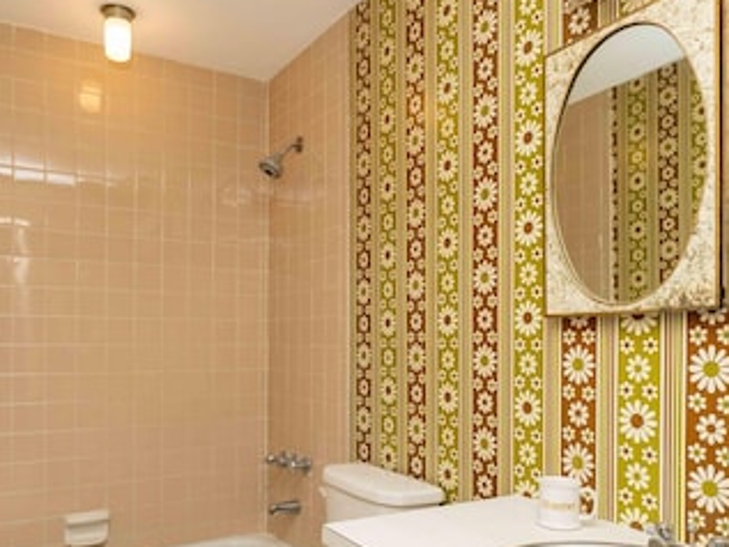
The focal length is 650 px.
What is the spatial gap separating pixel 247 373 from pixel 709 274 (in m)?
1.93

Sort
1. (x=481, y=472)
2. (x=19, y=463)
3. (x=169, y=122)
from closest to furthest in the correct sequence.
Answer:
(x=481, y=472), (x=19, y=463), (x=169, y=122)

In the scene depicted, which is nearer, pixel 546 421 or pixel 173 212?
pixel 546 421

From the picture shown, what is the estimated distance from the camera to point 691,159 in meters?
1.18

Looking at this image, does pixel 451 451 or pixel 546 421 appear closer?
pixel 546 421

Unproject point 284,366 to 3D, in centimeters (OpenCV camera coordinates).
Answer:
(-33, 38, 257)

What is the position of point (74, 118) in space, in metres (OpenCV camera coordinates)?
(-1.07, -0.56, 2.43)

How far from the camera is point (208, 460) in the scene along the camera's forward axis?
254 centimetres

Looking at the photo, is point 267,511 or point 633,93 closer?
point 633,93

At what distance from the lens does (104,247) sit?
242 centimetres

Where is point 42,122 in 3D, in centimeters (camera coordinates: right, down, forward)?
(-116, -53, 237)

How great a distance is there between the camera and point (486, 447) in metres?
1.57

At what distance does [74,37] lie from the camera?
8.08 feet

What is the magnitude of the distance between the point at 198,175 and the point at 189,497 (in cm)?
129

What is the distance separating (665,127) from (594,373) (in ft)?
1.58

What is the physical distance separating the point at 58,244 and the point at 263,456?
1.14 meters

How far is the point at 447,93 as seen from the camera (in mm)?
1796

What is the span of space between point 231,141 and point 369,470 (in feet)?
4.98

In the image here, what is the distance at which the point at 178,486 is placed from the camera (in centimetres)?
247

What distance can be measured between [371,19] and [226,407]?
1.54 meters

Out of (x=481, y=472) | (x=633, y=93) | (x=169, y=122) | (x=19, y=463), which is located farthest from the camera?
(x=169, y=122)

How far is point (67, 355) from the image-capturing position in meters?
2.32

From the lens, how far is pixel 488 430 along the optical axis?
5.14ft
